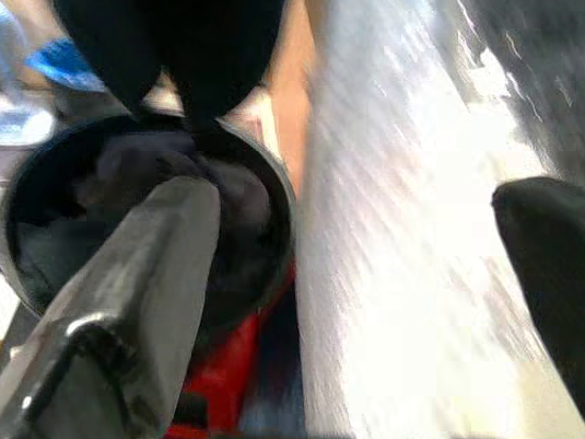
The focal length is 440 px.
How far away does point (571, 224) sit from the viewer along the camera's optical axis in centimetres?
7.4

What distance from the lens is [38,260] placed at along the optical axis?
414 mm

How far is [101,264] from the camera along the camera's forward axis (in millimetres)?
64

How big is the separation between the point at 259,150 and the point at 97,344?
0.426 meters

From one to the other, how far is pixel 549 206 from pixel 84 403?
0.081 meters

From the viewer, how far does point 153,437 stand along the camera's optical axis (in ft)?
0.224

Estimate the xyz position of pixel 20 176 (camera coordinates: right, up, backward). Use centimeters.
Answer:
(-27.4, 4.3, -44.2)

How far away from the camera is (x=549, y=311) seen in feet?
0.272

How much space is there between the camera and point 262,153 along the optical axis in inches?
18.59

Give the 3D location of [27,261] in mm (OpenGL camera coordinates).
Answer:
(-246, -38, -413)

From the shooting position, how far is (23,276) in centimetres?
40.3

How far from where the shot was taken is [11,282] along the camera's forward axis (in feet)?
1.295

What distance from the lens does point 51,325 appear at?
0.188 feet

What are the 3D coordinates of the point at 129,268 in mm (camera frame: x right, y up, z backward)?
(-23, -7, -62)

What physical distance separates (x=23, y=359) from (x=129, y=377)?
0.013 metres

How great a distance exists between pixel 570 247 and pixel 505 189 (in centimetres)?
2.3
